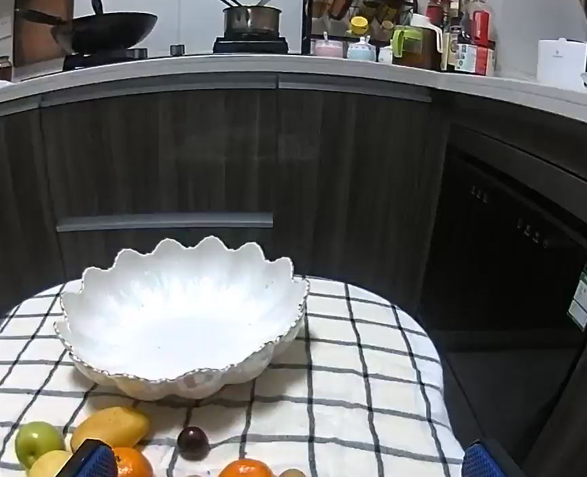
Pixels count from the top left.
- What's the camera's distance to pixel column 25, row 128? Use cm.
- approximately 90.1 cm
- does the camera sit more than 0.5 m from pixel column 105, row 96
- yes
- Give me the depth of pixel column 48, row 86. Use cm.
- approximately 85.4 cm
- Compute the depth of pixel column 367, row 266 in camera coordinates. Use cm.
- approximately 110.1 cm
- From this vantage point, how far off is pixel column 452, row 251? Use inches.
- approximately 35.6 in
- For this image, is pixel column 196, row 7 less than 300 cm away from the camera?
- yes
